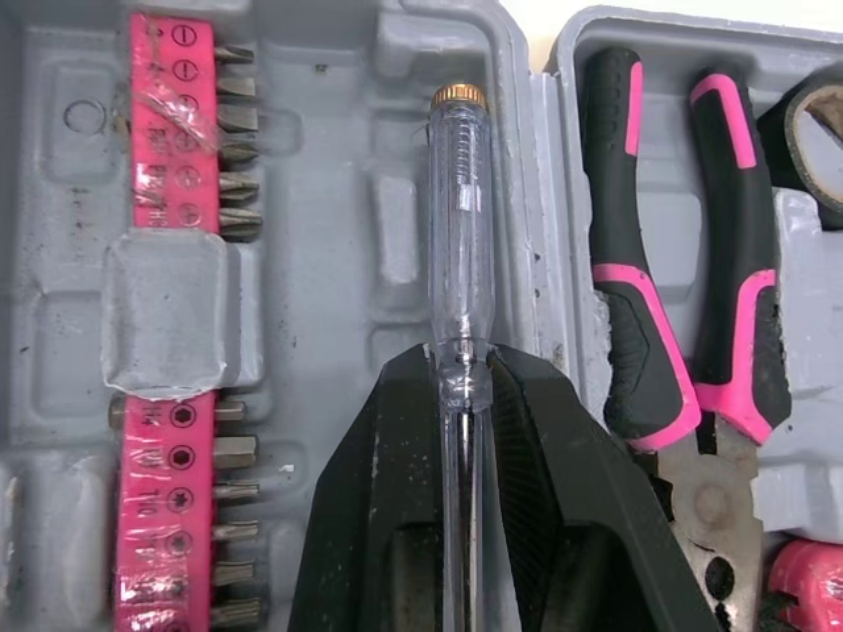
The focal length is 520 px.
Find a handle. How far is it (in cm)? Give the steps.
Pixel: (651, 408)
Edges: (593, 58), (658, 450)
Apparent span = sqrt((658 - 593)^2 + (450 - 58)^2) = 397 px
Physical span ≈ 9.5 cm
Distance = focal length * physical span / apparent span = 520 * 9.5 / 397 = 12.4 cm
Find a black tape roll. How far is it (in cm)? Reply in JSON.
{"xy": [800, 131], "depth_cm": 14.2}
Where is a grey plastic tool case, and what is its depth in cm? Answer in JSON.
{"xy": [349, 71], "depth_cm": 11.7}
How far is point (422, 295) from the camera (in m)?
0.113
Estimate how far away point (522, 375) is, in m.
0.082
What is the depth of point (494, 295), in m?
0.106
